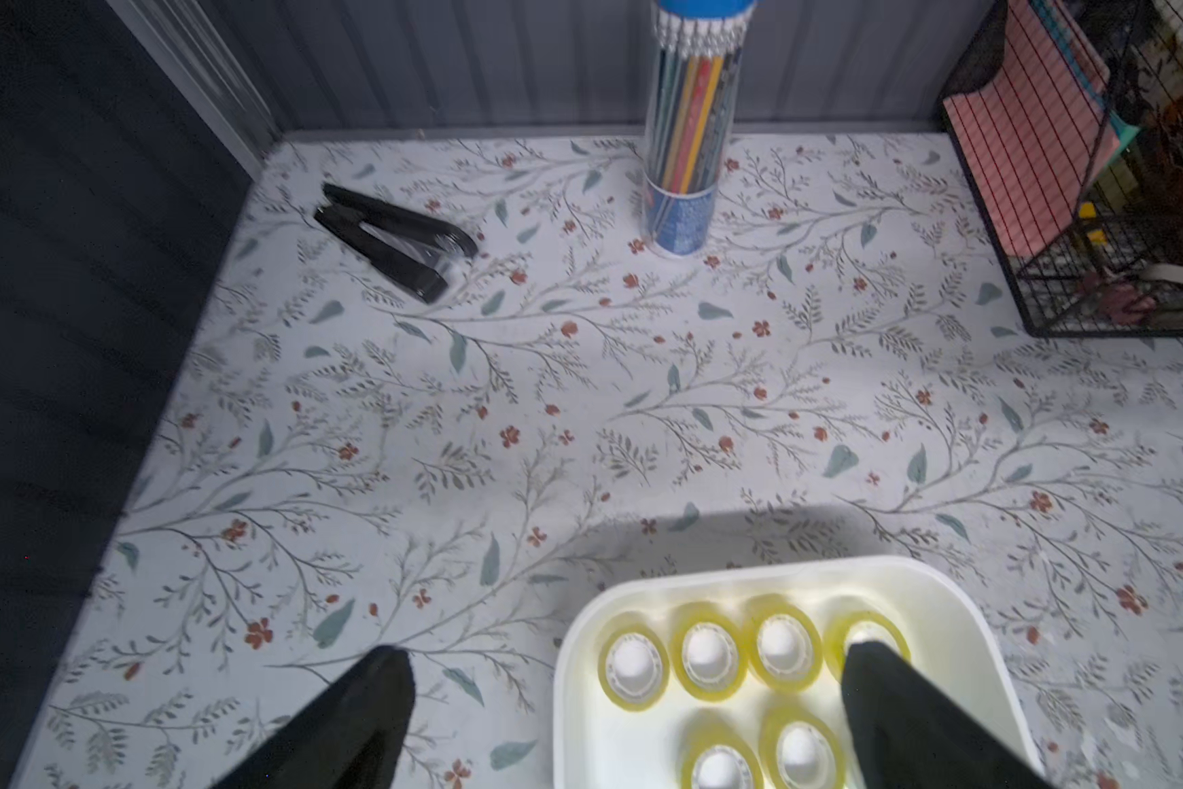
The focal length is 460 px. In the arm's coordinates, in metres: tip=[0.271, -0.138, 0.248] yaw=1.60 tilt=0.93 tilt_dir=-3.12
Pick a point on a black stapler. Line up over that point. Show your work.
Black stapler: at (408, 242)
Going straight down, the gripper lands at: (623, 654)
Error right in the picture ~ -0.195 m
Error up in the picture ~ 0.318 m
Picture right, in the arm's axes = (cos(yaw), sin(yaw)) = (cos(1.60), sin(1.60)) = (-0.029, 1.000)
Picture up, in the arm's axes = (-sin(yaw), cos(yaw)) = (-1.000, -0.029)
Move = error right * picture right + error up * picture up = -0.195 * (-0.029, 1.000) + 0.318 * (-1.000, -0.029) = (-0.312, -0.204) m
New position = tip + move = (0.271, -0.138) + (-0.312, -0.204) = (-0.041, -0.342) m
Distance to move = sqrt((-0.312)**2 + (-0.204)**2) = 0.373 m
Lined up to begin with (within 0.02 m)? 0.373 >= 0.02, so no
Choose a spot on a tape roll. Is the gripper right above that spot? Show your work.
Tape roll: at (802, 757)
Going straight down, the gripper lands at: (623, 654)
Error right in the picture ~ 0.112 m
Error up in the picture ~ -0.055 m
Picture right, in the arm's axes = (cos(yaw), sin(yaw)) = (cos(1.60), sin(1.60)) = (-0.029, 1.000)
Picture up, in the arm's axes = (-sin(yaw), cos(yaw)) = (-1.000, -0.029)
Move = error right * picture right + error up * picture up = 0.112 * (-0.029, 1.000) + (-0.055) * (-1.000, -0.029) = (0.052, 0.114) m
New position = tip + move = (0.271, -0.138) + (0.052, 0.114) = (0.323, -0.024) m
Distance to move = sqrt(0.052**2 + 0.114**2) = 0.125 m
Lined up (within 0.02 m)? 0.125 >= 0.02, so no
